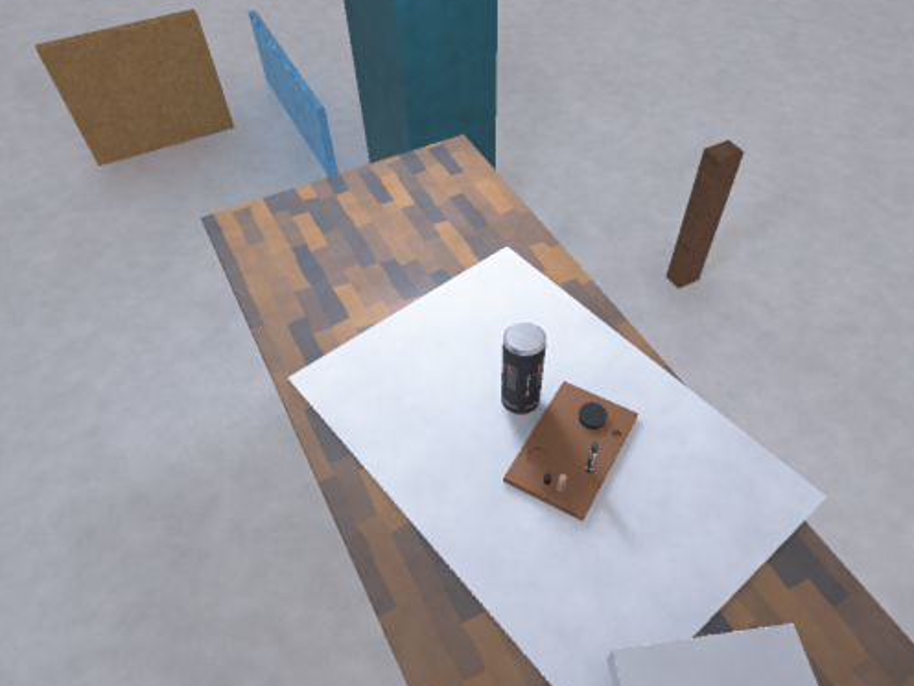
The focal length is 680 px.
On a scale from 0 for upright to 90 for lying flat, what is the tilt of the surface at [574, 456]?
90 deg

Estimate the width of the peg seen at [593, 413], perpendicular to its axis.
3.7 centimetres

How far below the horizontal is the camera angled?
50 deg

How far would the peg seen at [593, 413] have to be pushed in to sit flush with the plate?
0.9 centimetres

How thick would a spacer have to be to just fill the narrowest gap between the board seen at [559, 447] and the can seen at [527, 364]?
1.3 centimetres

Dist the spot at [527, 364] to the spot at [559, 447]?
12.4 centimetres

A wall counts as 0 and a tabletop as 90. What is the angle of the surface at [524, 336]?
90 deg

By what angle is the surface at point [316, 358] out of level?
5 deg

